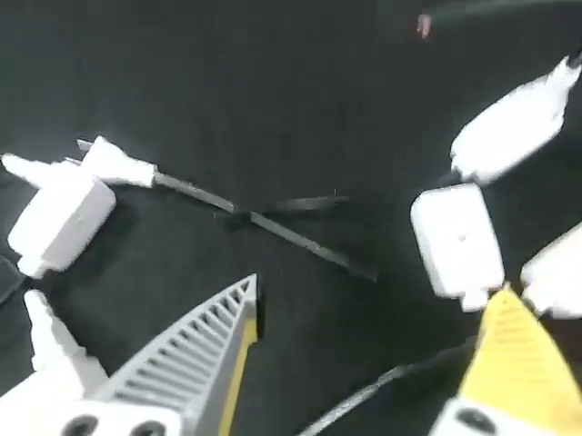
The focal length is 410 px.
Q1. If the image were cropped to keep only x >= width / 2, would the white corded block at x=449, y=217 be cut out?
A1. no

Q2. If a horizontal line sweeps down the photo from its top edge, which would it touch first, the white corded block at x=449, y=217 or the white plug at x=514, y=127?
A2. the white plug

